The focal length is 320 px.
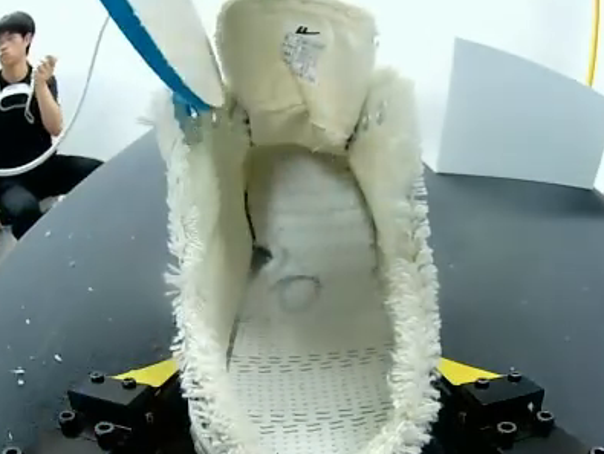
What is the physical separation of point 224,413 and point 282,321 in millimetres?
59

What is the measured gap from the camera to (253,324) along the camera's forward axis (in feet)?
0.394

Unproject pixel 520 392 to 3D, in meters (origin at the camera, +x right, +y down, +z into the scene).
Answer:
(0.056, 0.041, 0.060)

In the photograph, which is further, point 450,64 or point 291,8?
point 450,64

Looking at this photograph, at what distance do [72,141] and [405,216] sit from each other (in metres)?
1.977

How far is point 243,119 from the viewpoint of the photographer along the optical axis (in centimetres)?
15.5

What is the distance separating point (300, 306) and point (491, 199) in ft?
0.752

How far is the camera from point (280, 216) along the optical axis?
5.93 inches

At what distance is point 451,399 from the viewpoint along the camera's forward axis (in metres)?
0.074

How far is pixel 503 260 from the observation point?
181 mm

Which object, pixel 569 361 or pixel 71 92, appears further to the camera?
pixel 71 92

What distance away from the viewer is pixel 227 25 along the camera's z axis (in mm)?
131

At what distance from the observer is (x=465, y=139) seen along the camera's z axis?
11.37 inches

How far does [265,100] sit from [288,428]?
0.141 meters

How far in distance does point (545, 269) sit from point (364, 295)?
14.6 centimetres

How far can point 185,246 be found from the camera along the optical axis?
0.291ft

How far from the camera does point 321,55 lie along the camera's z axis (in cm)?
14.2

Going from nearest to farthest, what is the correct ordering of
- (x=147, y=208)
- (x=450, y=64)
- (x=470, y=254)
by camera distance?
(x=470, y=254), (x=147, y=208), (x=450, y=64)

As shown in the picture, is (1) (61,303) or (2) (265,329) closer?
(2) (265,329)

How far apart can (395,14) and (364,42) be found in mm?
1367

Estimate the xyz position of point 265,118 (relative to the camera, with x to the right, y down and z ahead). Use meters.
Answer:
(-0.018, -0.055, 0.156)

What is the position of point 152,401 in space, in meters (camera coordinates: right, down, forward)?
(-0.040, 0.045, 0.070)

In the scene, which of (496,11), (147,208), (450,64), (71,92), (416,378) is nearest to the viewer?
(416,378)
